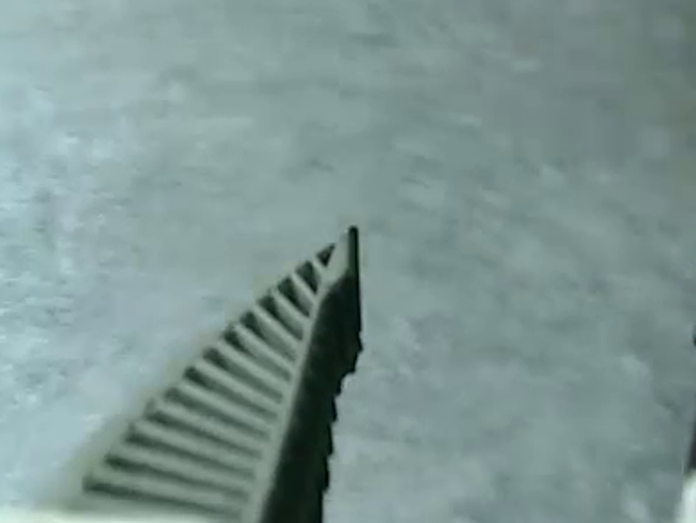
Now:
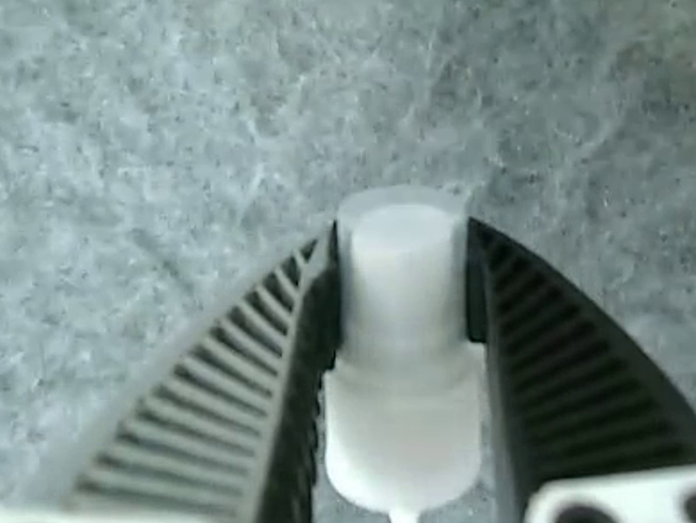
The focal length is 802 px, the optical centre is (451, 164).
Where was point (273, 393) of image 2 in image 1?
on the gripper
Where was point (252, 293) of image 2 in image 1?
on the gripper
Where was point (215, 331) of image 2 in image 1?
on the gripper
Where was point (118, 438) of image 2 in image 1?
on the gripper
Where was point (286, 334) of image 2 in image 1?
on the gripper
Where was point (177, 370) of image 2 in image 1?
on the gripper
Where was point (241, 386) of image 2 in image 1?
on the gripper
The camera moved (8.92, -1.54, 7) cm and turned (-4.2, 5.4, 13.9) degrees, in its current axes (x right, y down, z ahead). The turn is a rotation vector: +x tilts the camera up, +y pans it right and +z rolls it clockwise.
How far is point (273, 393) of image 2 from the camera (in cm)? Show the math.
Match in image 1: it moves with the camera, so can't triangulate
Depth by eye ≈ 9.6 cm
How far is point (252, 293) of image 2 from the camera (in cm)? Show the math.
Match in image 1: it moves with the camera, so can't triangulate
Depth by eye ≈ 11.3 cm
